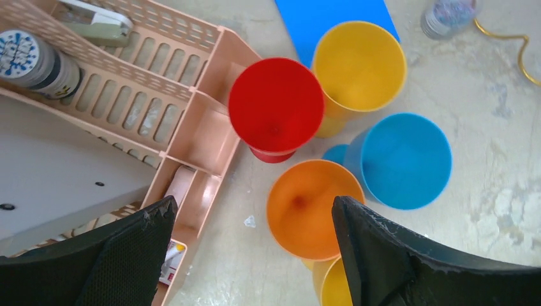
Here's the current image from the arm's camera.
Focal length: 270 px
the camera and the spot at <523, 164> less than 20 centimetres apart?
Answer: No.
Estimate depth: the spot at <349, 255>. Report lengths in cm. Roughly is fine.
Answer: 13
From where this photo was taken, how far away is the spot at <85, 197>? Report lengths in cm. Roughly is fine.
Answer: 23
The spot at <155, 24> — depth? Report lengths in cm. Roughly is fine.
Answer: 37
